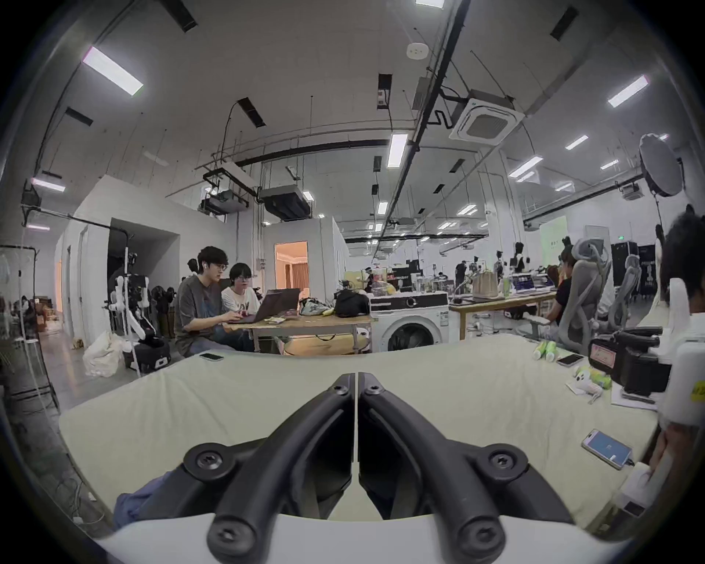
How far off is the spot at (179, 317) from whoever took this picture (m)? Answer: 1.15 metres.
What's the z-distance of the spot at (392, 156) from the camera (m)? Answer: Depth: 3.61 metres.
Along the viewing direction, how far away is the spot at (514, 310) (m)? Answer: 3.32 metres, roughly.
